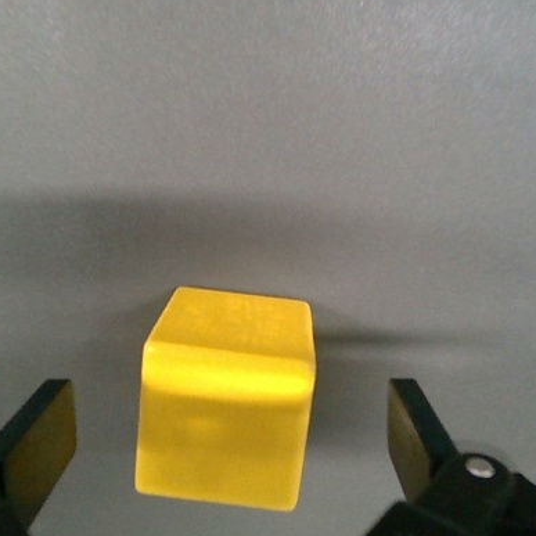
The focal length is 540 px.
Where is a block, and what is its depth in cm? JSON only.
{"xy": [225, 407], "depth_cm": 14.4}
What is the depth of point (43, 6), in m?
0.18
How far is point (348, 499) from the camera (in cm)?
21.0
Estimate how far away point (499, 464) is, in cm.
10.4
